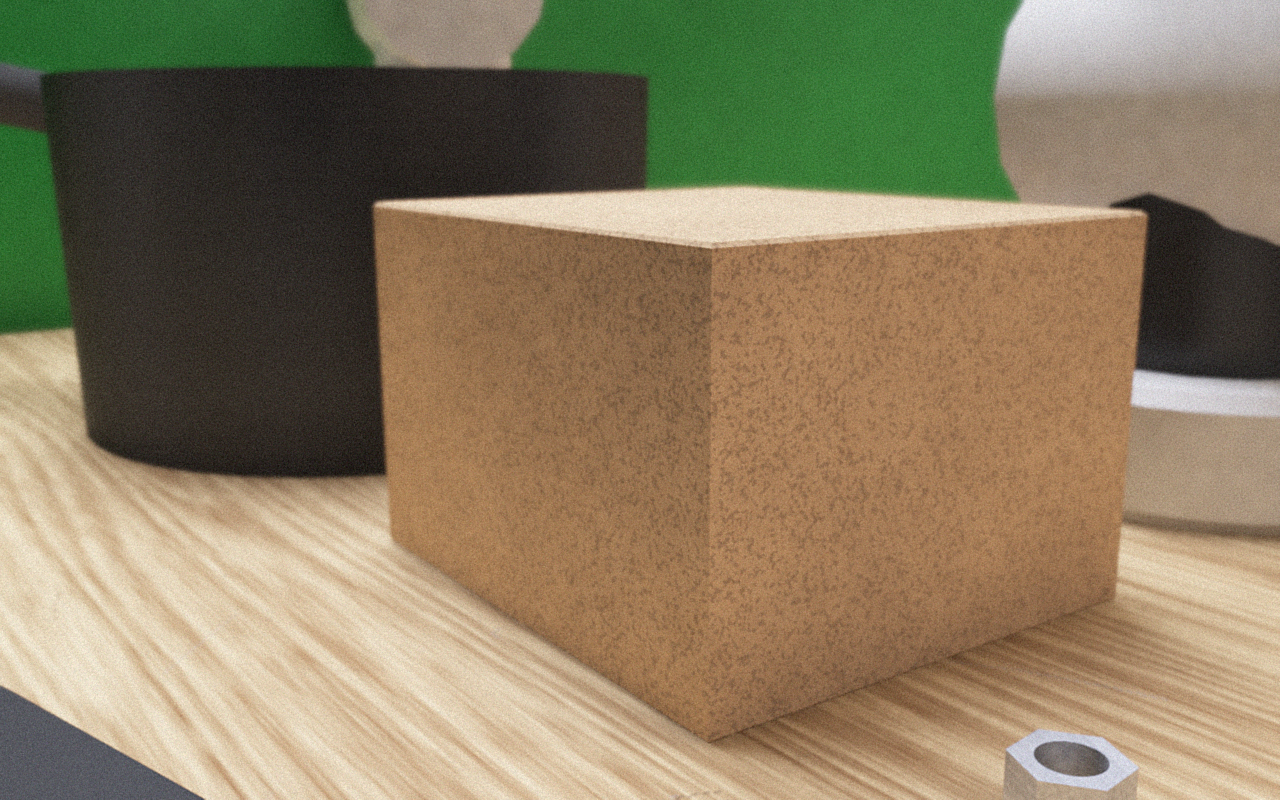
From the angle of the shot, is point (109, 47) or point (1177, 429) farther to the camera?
point (109, 47)

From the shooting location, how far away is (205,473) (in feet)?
1.194

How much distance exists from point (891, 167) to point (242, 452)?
2.285 feet

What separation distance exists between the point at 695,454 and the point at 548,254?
2.05 inches

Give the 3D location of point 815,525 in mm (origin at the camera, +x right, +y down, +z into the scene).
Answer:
(29, 21, 209)

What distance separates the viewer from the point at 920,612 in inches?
9.00

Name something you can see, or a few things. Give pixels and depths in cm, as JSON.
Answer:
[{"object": "box", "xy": [760, 427], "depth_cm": 19.8}]

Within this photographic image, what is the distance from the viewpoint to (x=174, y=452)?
0.367 m

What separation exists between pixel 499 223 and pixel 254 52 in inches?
18.74

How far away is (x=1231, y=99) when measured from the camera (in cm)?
28.9

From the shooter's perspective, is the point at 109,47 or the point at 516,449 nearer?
the point at 516,449

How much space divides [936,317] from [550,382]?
7.1 cm

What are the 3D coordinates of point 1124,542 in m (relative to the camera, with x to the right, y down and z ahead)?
(0.117, 0.035, 0.301)

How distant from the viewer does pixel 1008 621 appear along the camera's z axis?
24.4cm

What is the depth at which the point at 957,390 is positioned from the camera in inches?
8.80

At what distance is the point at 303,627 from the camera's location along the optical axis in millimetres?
253

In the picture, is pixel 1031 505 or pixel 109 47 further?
pixel 109 47

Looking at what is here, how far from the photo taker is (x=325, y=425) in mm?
355
